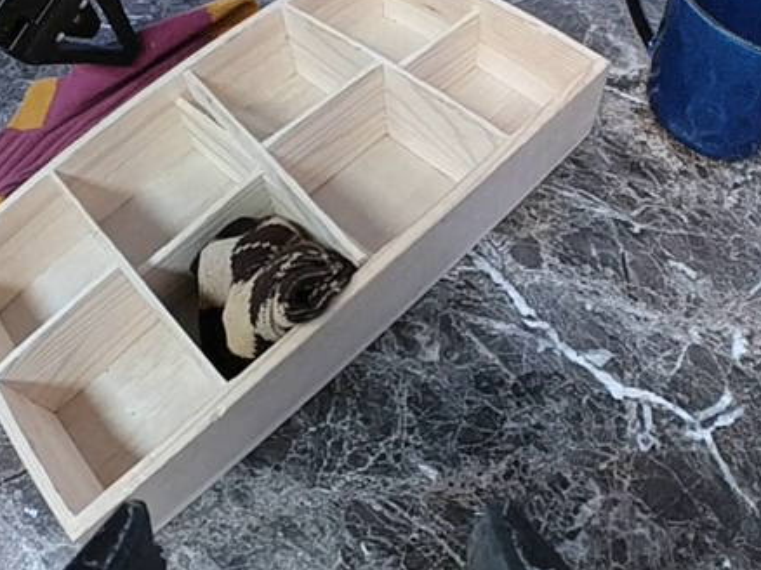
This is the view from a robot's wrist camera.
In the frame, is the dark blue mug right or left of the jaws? right
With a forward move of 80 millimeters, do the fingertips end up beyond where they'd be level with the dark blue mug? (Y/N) N
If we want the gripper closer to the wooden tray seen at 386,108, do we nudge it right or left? right
